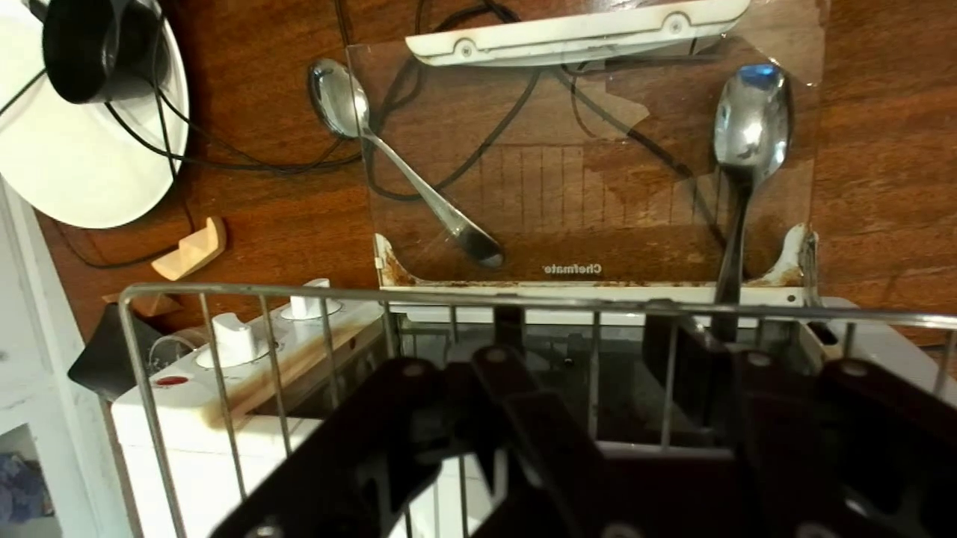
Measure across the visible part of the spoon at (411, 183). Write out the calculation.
True span: about 19.0 cm
Edge pixels: (310, 67), (482, 265)
Span in pixels = sqrt((482 - 310)^2 + (265 - 67)^2) = 262 px
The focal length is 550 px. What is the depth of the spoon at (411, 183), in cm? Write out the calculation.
Distance = focal length * true span / span in pixels = 550 * 19.0 / 262 = 39.9 cm
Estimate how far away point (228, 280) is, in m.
0.466
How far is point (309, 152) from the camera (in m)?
0.417
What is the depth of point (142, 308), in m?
0.473
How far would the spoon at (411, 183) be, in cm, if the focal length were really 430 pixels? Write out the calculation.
Distance = focal length * true span / span in pixels = 430 * 19.0 / 262 = 31.2 cm
